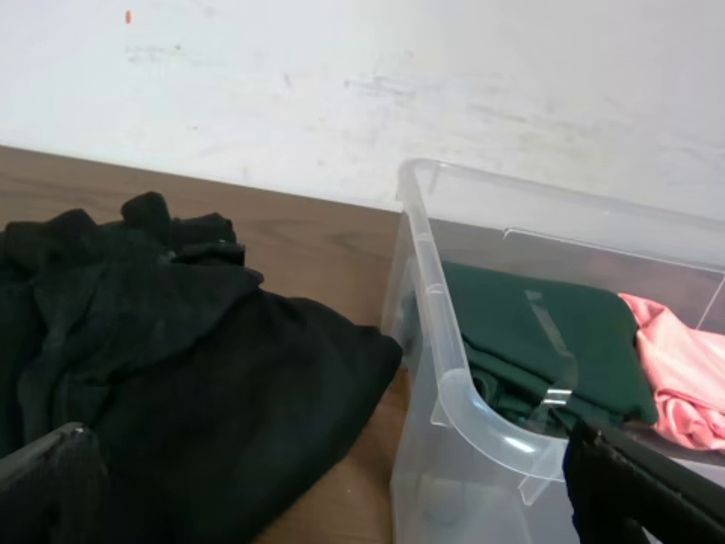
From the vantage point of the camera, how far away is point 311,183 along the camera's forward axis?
0.60 metres

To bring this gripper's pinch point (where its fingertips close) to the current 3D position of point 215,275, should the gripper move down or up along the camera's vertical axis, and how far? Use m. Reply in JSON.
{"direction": "up", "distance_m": 0.032}

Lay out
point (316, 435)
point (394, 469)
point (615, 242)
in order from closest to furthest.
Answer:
point (316, 435)
point (394, 469)
point (615, 242)

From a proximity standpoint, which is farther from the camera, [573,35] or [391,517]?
[573,35]

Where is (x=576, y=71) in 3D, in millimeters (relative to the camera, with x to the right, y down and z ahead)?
(235, -221, 560)

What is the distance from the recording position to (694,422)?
1.112 feet

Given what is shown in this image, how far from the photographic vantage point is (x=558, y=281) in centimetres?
39.1

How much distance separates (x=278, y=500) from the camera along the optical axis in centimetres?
23.6

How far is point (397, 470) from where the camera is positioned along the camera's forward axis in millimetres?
282

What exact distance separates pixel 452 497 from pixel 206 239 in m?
0.25

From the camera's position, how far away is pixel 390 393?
13.94 inches

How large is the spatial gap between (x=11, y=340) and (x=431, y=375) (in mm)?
229

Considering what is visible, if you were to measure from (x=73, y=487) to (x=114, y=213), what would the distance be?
45.1 cm

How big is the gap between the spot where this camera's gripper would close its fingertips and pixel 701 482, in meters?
0.06

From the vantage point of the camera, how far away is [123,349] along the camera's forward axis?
0.24 m

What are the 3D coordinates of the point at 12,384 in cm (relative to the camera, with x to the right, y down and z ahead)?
(-17.6, 5.7, 23.1)

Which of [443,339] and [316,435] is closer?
[443,339]

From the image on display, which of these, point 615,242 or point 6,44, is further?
point 6,44

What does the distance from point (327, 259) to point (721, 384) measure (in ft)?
1.08

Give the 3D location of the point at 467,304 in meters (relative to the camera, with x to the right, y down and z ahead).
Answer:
(0.071, 0.022, 0.343)

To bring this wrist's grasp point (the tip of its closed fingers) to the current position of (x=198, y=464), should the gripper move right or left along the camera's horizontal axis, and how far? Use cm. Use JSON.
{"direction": "left", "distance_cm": 6.9}

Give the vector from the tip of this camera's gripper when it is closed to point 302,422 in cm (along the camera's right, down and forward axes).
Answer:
(-2.3, 4.6, 16.3)

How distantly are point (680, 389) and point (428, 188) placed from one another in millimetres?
216

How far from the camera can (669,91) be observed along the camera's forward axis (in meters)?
0.58

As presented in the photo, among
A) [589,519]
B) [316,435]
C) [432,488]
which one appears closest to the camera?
[589,519]

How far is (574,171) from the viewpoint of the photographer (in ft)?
2.04

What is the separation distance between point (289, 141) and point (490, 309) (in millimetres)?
340
